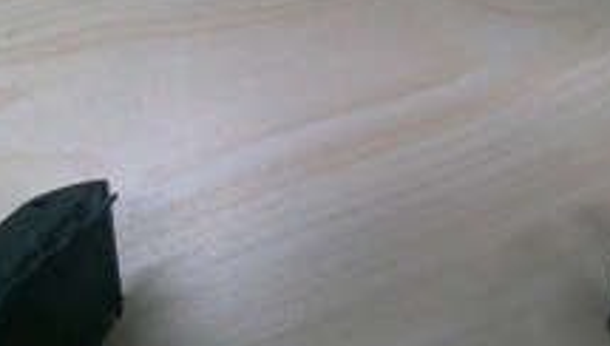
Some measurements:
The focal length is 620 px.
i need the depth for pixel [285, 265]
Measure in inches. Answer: 4.2 in
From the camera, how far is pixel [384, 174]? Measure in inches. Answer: 4.5 in
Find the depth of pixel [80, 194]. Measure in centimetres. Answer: 8.6 cm
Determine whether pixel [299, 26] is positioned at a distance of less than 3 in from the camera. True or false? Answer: false
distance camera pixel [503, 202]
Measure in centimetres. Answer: 11.2 cm
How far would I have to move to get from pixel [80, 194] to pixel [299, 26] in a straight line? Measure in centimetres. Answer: 6.5 cm
